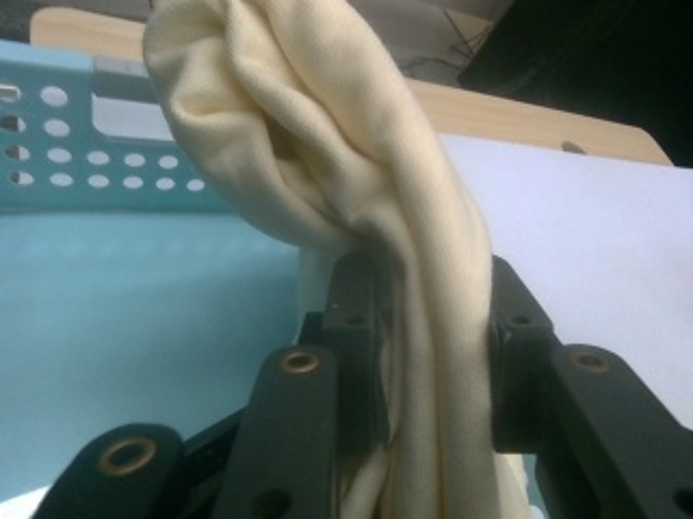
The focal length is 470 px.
Q: What depth does the camera see the cloth at pixel [347, 184] at?
A: 9.1 cm
Q: What's the depth to the surface at [9, 453]?
A: 18.2 cm
Q: Has the surface at [501, 411] got more than 6 cm of space between it and the camera? True or false?
A: True
Q: Tell me the distance from the camera to the basket at pixel [44, 163].
A: 21.3 cm
Q: What margin of depth does the surface at [633, 340] have over the surface at [76, 433]?
A: 18.3 cm
Q: How far off is the surface at [620, 115] from whoever took this picture?
A: 130.9 cm
